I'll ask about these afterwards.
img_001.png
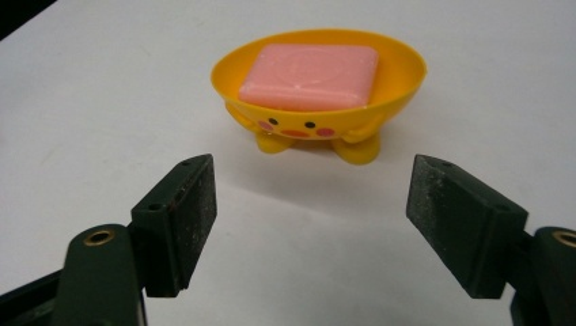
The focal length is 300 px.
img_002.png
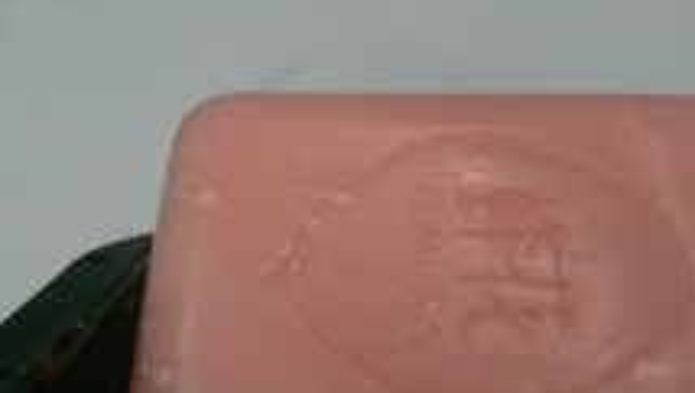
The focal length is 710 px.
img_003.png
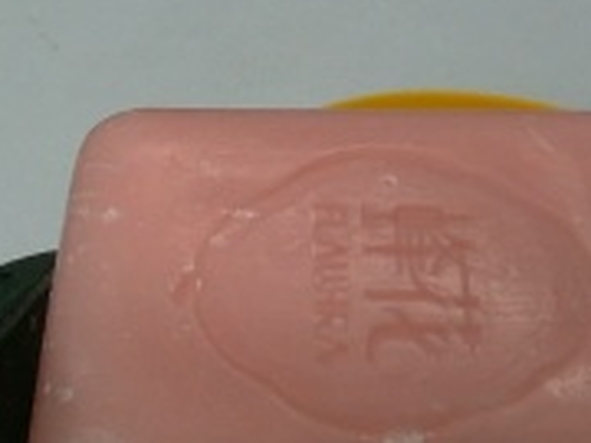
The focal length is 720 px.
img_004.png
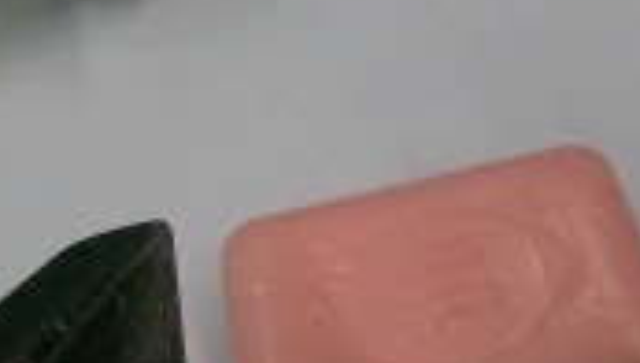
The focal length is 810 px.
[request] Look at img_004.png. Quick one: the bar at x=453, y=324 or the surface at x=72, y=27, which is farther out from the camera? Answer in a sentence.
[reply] Measured from the camera, the farther of the surface at x=72, y=27 and the bar at x=453, y=324 is the surface at x=72, y=27.
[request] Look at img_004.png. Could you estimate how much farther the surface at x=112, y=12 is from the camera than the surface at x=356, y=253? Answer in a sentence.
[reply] With the surface at x=356, y=253 set to zero depth, the surface at x=112, y=12 sits at 9.4 cm.
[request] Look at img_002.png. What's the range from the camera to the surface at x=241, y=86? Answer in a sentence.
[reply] Seen from the camera, the surface at x=241, y=86 lies at a depth of 18.9 cm.
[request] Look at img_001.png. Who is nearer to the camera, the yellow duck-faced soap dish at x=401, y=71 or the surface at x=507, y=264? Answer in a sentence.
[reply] Of the yellow duck-faced soap dish at x=401, y=71 and the surface at x=507, y=264, the shallower in depth is the surface at x=507, y=264.
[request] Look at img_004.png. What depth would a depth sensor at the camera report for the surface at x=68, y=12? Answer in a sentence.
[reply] The surface at x=68, y=12 sits 24.2 cm from the camera.
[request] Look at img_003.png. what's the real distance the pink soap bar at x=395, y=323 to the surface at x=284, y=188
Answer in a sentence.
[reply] Measured point to point, the pink soap bar at x=395, y=323 and the surface at x=284, y=188 are 2.1 cm apart.
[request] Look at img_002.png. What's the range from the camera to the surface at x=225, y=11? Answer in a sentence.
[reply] The estimated depth of the surface at x=225, y=11 from the camera is 20.7 cm.
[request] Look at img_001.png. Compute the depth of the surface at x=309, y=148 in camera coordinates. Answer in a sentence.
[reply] The distance between the lens and the surface at x=309, y=148 is 20.8 cm.
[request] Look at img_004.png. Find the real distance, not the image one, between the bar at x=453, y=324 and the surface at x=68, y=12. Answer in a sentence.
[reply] distance from the bar at x=453, y=324 to the surface at x=68, y=12 is roughly 15.9 cm
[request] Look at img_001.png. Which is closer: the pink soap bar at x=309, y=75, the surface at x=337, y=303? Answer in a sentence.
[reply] Looking at the pink soap bar at x=309, y=75 and the surface at x=337, y=303, what sits nearer the lens is the surface at x=337, y=303.
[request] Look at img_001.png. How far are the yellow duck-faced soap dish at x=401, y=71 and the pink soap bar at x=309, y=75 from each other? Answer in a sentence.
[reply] Going straight from the yellow duck-faced soap dish at x=401, y=71 to the pink soap bar at x=309, y=75 covers 5.4 cm.
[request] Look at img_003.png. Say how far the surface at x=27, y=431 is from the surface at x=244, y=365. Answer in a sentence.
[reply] A straight line from the surface at x=27, y=431 to the surface at x=244, y=365 would be 2.6 cm long.
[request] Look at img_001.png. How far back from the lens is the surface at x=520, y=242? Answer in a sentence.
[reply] In camera coordinates, the surface at x=520, y=242 has a depth of 6.7 cm.
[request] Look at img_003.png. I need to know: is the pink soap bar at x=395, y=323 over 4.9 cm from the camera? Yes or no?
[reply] yes
